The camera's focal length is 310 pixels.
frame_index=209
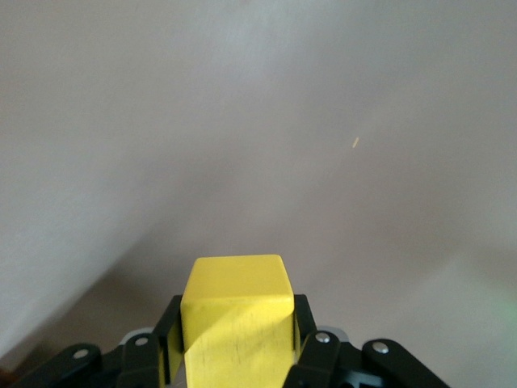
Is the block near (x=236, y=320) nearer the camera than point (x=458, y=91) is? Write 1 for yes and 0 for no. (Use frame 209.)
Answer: 1
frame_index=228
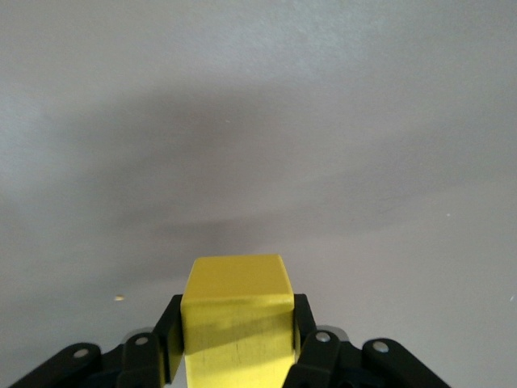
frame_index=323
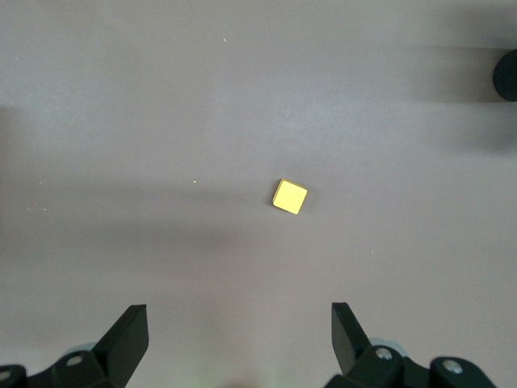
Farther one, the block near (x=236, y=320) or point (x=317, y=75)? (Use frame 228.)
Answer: point (x=317, y=75)
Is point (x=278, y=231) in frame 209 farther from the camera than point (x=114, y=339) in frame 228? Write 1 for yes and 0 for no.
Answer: 1
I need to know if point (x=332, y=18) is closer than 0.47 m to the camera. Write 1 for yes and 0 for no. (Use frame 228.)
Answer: 1
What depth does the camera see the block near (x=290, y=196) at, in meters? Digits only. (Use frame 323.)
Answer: 0.582
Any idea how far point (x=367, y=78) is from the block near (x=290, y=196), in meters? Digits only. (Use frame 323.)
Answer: 0.268
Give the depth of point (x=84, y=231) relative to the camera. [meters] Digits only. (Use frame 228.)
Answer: 0.271
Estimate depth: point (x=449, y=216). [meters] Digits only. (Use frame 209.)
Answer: 0.440
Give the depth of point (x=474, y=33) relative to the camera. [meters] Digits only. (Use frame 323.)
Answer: 0.576
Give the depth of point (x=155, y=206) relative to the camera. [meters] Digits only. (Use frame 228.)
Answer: 0.266
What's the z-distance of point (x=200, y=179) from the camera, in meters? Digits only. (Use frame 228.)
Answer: 0.259
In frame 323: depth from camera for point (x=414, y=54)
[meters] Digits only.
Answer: 0.583
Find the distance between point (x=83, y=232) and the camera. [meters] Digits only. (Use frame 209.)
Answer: 0.365
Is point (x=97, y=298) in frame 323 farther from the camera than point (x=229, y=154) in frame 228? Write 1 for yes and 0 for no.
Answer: 1
